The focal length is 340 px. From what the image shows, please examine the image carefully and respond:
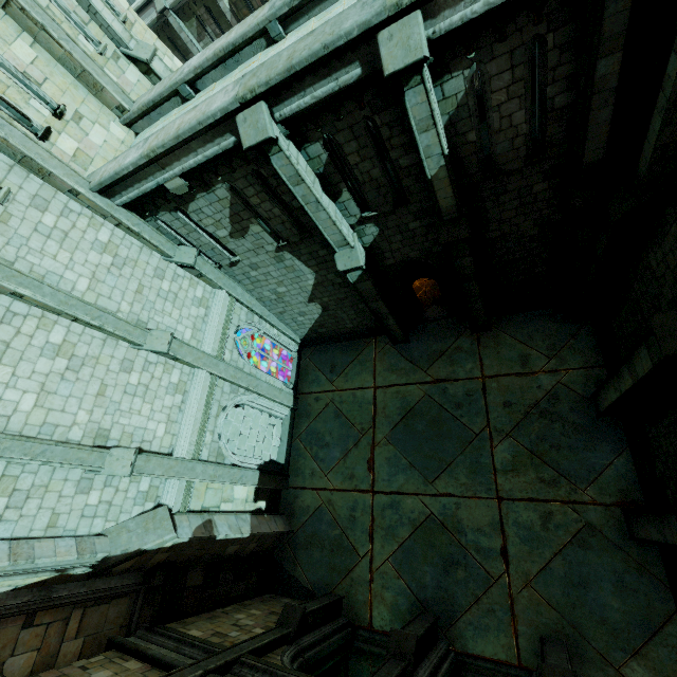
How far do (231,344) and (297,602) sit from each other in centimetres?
946

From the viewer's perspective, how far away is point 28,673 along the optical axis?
6.96 metres

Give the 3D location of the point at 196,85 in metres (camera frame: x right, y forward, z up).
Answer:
(-4.09, 9.74, 7.29)

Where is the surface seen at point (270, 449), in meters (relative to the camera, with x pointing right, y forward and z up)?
(-2.97, 14.73, -4.81)

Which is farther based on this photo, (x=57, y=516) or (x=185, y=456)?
(x=185, y=456)

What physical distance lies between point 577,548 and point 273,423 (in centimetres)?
1126

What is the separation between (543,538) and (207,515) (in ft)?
33.0

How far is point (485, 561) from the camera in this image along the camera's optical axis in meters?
10.2

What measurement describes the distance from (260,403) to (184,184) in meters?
8.53

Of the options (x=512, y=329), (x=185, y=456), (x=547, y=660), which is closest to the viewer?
(x=547, y=660)

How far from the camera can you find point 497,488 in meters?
10.8

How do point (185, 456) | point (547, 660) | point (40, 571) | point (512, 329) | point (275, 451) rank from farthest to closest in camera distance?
1. point (275, 451)
2. point (512, 329)
3. point (185, 456)
4. point (547, 660)
5. point (40, 571)

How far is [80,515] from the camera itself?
8102mm

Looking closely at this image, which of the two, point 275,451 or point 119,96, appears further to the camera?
point 275,451

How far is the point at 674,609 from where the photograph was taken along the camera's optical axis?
26.8ft

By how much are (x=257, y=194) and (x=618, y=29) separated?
7.86 m

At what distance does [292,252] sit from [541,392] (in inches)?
379

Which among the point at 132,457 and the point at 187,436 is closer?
the point at 132,457

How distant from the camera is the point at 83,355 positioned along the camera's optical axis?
344 inches

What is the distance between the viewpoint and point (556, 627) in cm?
895

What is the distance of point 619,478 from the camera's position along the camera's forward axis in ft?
31.4

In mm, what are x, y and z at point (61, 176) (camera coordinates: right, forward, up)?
(-6997, 8562, 4107)

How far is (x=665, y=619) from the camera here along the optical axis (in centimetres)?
816
